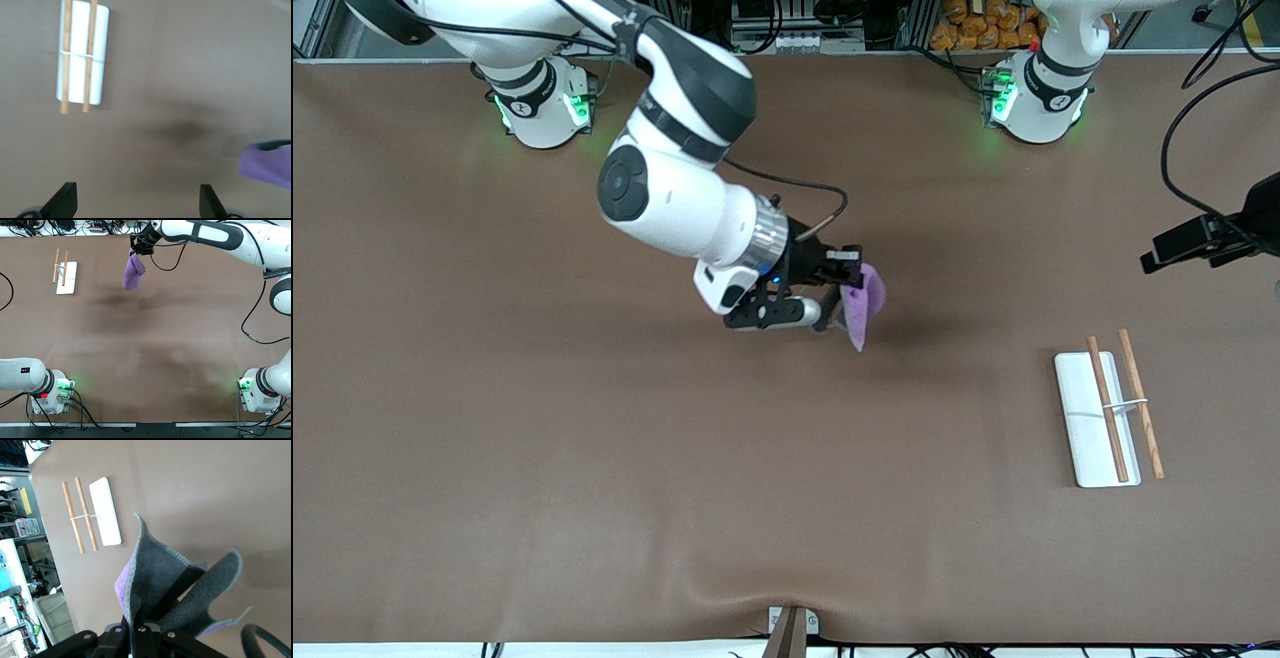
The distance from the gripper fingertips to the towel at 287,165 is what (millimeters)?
317 millimetres.
